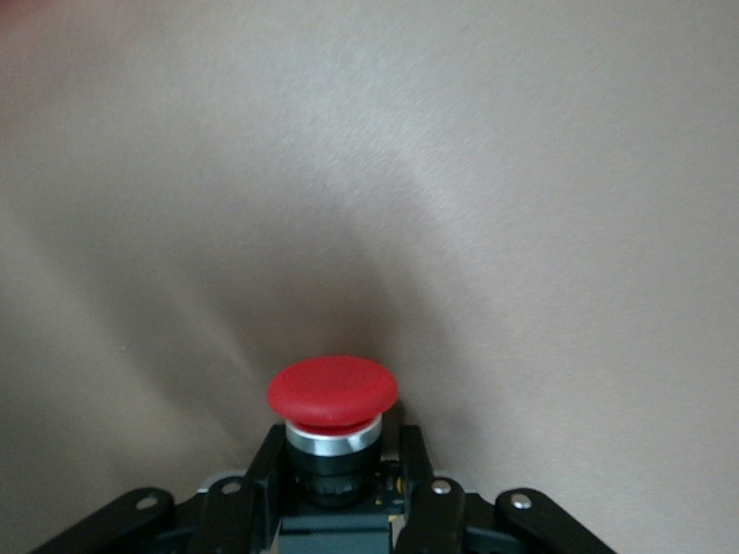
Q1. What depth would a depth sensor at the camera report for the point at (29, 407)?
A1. Approximately 15.2 cm.

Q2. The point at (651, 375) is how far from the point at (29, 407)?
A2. About 22.0 cm.

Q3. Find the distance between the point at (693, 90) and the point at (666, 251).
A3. About 5.4 cm.

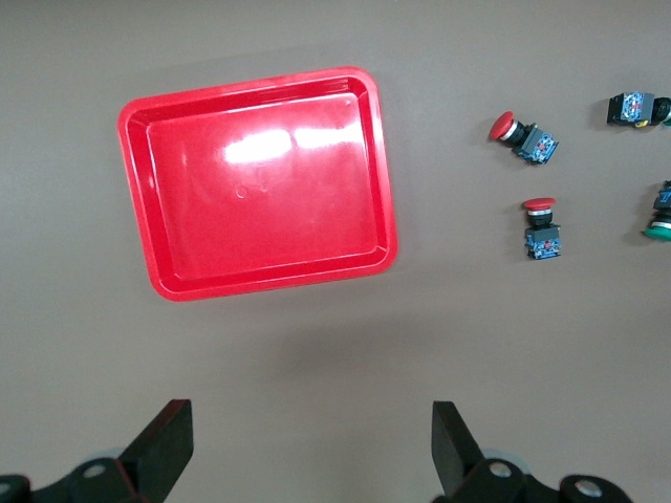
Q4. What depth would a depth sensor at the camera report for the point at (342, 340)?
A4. Approximately 57.8 cm.

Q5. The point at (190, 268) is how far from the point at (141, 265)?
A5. About 6.9 cm.

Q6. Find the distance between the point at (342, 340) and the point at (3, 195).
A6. About 50.5 cm.

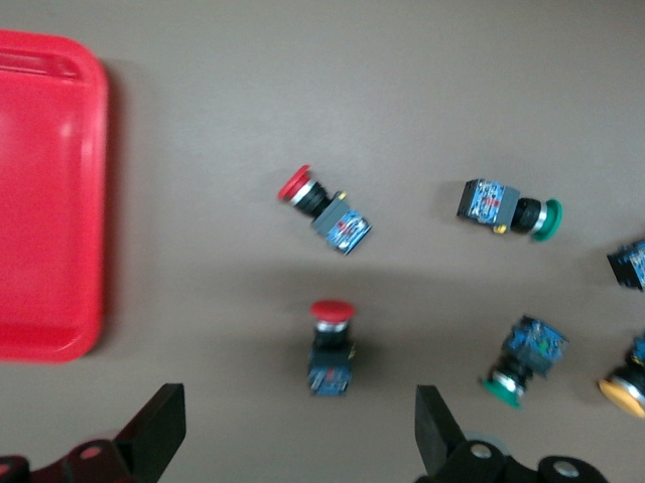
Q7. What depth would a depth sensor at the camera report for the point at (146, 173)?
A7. Approximately 34.0 cm.

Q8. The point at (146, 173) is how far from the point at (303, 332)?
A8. About 19.8 cm.

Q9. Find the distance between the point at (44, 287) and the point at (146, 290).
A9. About 9.0 cm.

